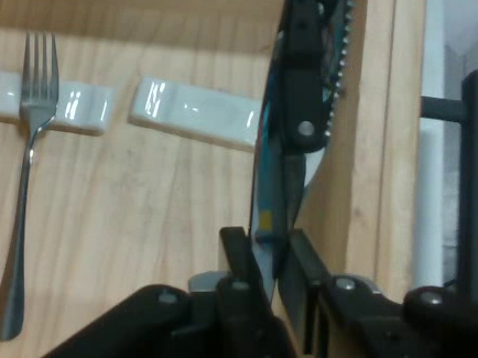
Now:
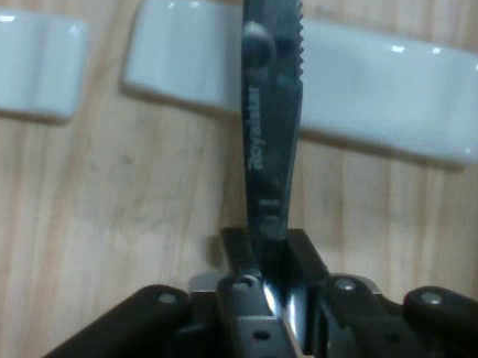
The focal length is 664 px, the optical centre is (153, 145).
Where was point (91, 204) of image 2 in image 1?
[111, 173]
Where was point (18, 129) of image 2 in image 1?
[76, 137]
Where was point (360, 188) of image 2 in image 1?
[238, 166]
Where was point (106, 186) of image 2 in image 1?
[119, 165]
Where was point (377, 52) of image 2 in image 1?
[244, 105]
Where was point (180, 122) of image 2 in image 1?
[155, 136]
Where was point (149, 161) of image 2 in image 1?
[140, 153]
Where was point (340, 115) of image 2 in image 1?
[228, 131]
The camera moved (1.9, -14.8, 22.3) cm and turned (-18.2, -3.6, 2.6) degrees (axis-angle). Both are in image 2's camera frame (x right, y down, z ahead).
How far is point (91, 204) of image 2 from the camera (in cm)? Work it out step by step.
Match in image 1: (111, 173)
Lens distortion: small
Corrected for the turn = (111, 173) rotated by (18.2, 3.6, -2.6) degrees = (149, -42)
Disparity in y = -42 − 204 = -246 px
Pixels from centre = -42 − 145 = -187 px
Depth = (focal length × move down − pixels from centre × move ahead) ÷ disparity = (664 × (-14.8) − (-187) × 22.3) ÷ (-246) = (-9827.2 − (-4170.1)) ÷ (-246) = -5657.1 ÷ (-246) = 23.0 cm
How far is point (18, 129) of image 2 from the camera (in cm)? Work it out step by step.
Match in image 1: (76, 137)
Lens distortion: small
Corrected for the turn = (76, 137) rotated by (18.2, 3.6, -2.6) degrees = (110, -79)
Disparity in y = -79 − 129 = -208 px
Pixels from centre = -79 − 145 = -224 px
Depth = (focal length × move down − pixels from centre × move ahead) ÷ disparity = (664 × (-14.8) − (-224) × 22.3) ÷ (-208) = (-9827.2 − (-4995.2)) ÷ (-208) = -4832 ÷ (-208) = 23.2 cm
